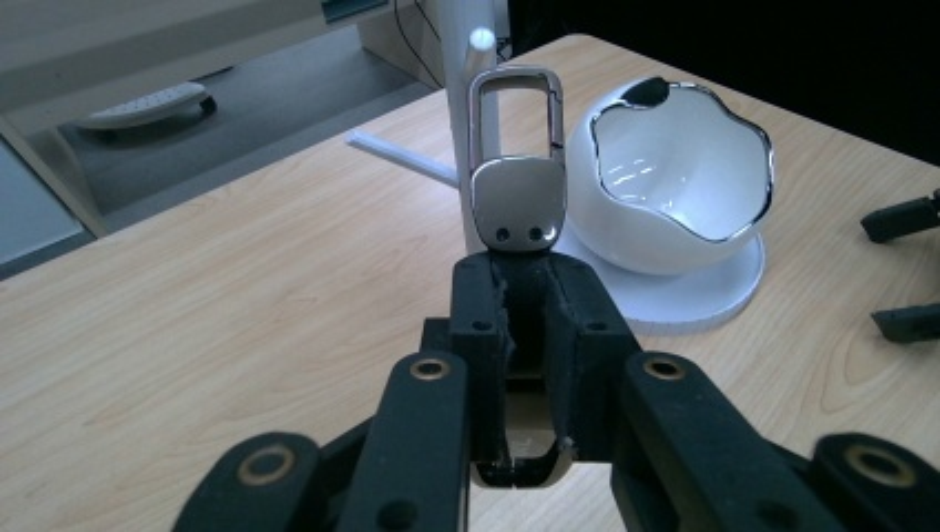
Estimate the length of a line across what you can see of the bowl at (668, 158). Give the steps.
True span ≈ 12.1 cm
Opposite edges: (669, 83), (669, 273)
Span in pixels = 273 - 83 = 190 px
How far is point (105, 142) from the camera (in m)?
1.634
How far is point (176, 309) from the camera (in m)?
0.355
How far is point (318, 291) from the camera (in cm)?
35.9
